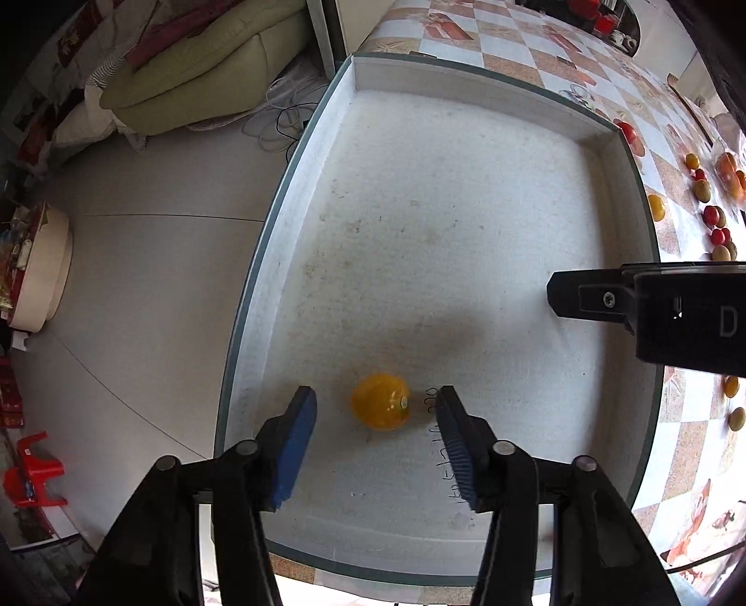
Would the yellow tomato go between two walls 1 cm apart? Yes or no? -> No.
I'd like to know which is nearer the camera: the shallow white tray or the yellow tomato. -> The yellow tomato, it seems.
